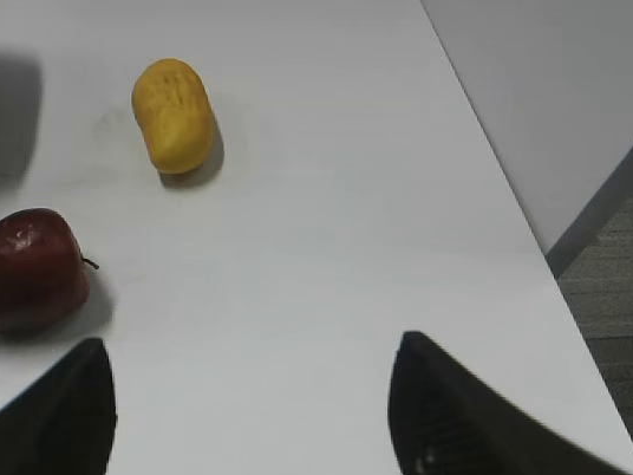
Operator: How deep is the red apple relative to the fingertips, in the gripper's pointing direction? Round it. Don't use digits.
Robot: twenty-two centimetres
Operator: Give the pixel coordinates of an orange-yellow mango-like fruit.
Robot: x=171, y=115
